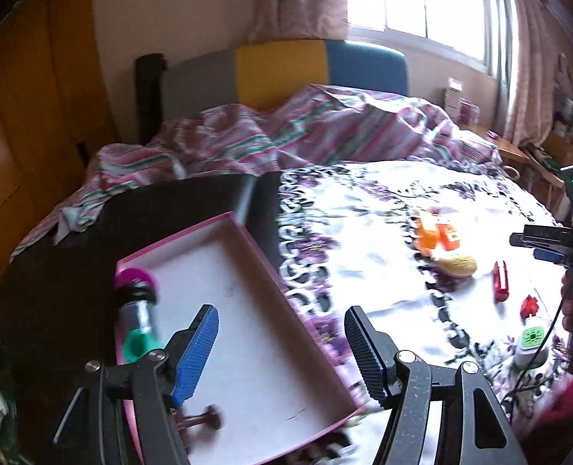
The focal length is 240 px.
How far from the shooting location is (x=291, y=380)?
18.5 centimetres

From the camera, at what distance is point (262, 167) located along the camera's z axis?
629 millimetres

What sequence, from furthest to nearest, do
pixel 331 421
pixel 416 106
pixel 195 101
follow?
pixel 195 101 > pixel 416 106 > pixel 331 421

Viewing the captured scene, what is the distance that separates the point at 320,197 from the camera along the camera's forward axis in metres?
0.41

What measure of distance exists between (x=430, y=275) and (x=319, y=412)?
0.23 metres

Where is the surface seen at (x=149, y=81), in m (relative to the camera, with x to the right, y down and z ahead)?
(-0.669, -0.768, 0.843)

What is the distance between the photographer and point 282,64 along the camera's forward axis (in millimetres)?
792

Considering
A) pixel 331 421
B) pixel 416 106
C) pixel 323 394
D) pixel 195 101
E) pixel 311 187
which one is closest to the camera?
pixel 331 421

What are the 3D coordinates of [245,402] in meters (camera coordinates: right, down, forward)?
(-0.036, 0.153, 0.170)

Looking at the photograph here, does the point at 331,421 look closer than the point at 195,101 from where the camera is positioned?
Yes

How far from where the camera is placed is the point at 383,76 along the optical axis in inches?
31.35

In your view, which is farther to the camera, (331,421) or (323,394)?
(323,394)

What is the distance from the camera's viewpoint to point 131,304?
0.21m

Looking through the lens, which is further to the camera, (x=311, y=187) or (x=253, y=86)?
(x=253, y=86)

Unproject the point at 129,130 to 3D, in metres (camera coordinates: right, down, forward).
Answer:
(-0.981, -0.668, 1.146)

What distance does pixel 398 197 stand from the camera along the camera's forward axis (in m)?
0.41

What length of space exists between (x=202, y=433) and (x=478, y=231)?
50.8cm

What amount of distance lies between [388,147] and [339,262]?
1.458 feet

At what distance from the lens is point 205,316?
98 millimetres

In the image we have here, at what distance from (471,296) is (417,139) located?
18.92 inches

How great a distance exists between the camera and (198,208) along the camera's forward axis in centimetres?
42.4

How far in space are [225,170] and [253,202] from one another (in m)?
0.21

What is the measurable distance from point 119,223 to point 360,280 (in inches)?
19.00
